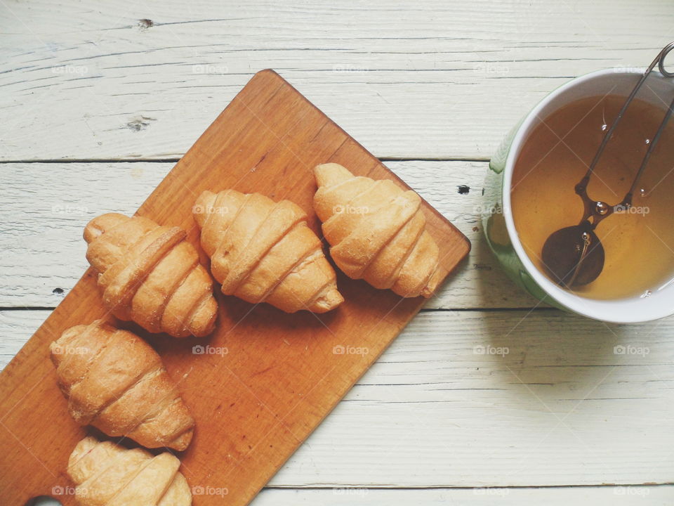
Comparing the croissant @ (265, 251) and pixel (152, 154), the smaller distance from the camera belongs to the croissant @ (265, 251).
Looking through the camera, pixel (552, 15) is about 0.389 m away.
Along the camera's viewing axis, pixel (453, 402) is 0.380 m out.
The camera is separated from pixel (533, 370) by 0.381 m.
